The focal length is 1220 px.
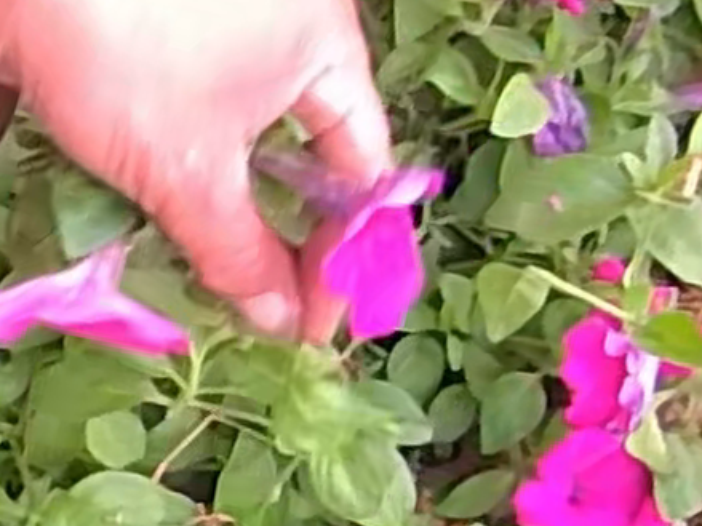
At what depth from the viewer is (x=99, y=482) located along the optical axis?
0.380 m

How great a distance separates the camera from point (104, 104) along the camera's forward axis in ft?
0.882

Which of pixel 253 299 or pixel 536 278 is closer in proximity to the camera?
pixel 253 299

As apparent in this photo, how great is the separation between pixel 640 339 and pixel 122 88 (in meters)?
0.180

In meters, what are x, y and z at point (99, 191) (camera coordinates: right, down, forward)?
(-0.060, -0.017, 0.290)

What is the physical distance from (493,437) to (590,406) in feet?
0.160

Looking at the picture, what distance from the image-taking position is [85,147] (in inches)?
10.98

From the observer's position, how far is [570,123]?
41.4 cm

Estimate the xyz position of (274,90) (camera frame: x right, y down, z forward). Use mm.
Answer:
(-18, -40, 283)

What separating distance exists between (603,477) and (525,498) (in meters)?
0.032

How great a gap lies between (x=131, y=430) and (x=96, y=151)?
0.134 meters

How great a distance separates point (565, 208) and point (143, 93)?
0.157m

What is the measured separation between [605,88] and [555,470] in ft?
0.423

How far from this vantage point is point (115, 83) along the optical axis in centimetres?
26.7

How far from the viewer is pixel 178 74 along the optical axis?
0.890ft

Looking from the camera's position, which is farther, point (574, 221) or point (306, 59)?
point (574, 221)

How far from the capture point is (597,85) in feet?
1.391

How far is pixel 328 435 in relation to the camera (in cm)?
32.7

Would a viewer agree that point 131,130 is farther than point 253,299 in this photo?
No

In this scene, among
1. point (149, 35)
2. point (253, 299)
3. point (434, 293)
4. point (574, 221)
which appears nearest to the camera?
point (149, 35)

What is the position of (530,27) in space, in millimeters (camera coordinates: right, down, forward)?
(57, -75, 405)

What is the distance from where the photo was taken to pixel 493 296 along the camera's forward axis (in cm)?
39.4

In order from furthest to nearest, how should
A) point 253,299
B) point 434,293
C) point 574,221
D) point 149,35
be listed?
point 434,293, point 574,221, point 253,299, point 149,35
